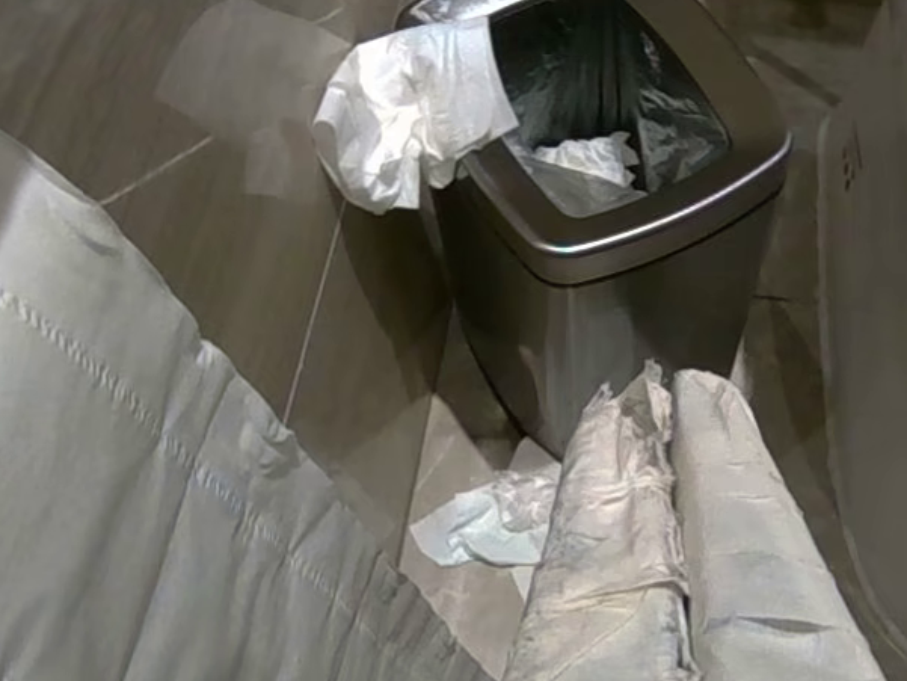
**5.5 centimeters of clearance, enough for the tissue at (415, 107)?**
no

